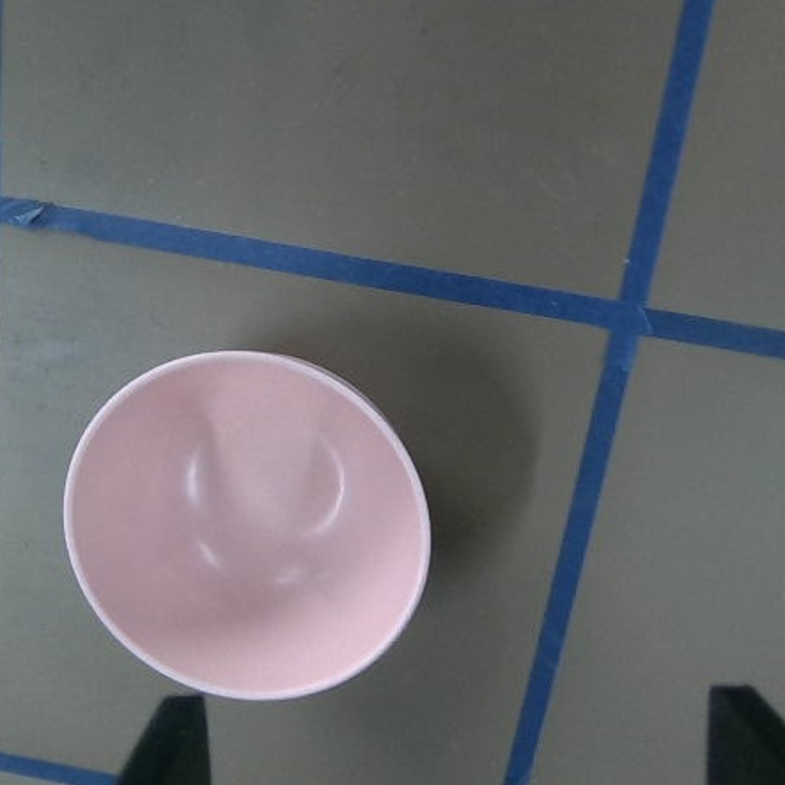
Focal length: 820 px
Query: Sideways, where's the bowl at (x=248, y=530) compared to the fingertips, in inches?
Result: 2.7 in to the left
Query: How far is the bowl in front of your fingers, counting only the gripper's forward direction, in inches?
Result: 6.1 in
